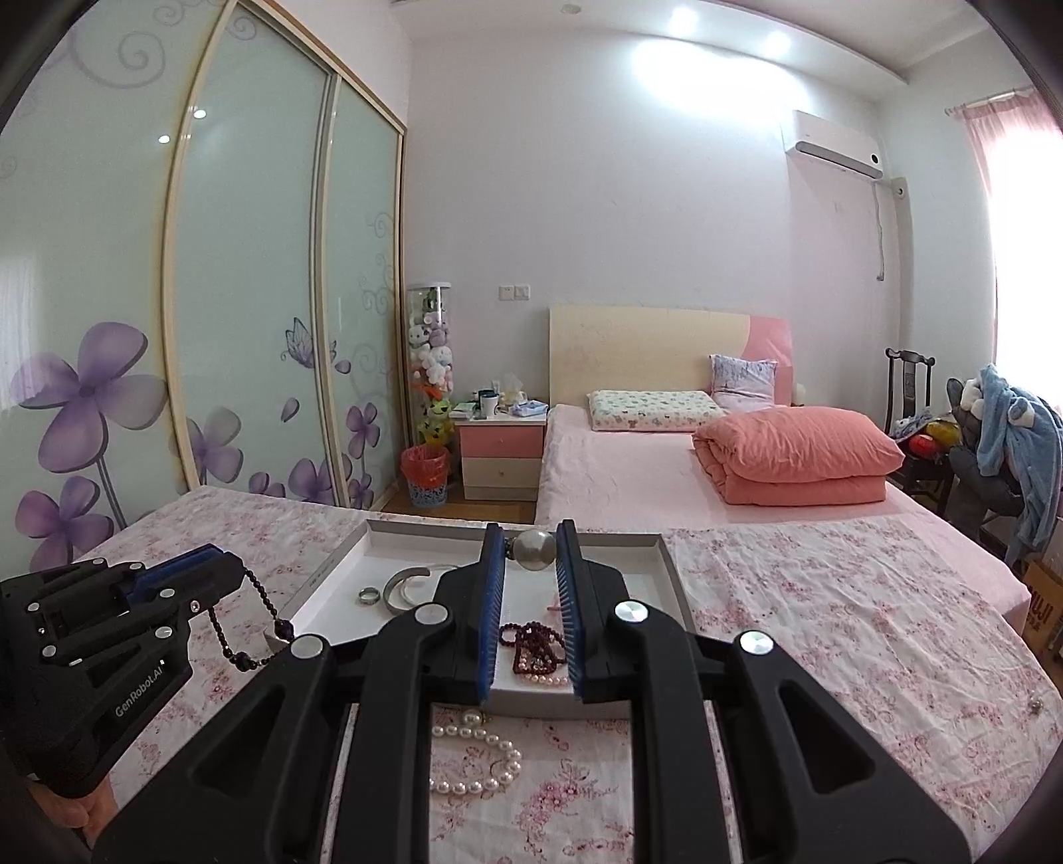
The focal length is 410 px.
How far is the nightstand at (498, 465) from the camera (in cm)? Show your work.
Physical size: about 46.8 cm
Opposite edges: (498, 500), (500, 415)
Size in pixels = sqrt((500 - 498)^2 + (500 - 415)^2) = 85 px
Depth = focal length * physical size / size in pixels = 410 * 46.8 / 85 = 225.7 cm
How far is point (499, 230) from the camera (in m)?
2.176
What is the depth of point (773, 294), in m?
2.117
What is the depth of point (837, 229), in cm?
192.9
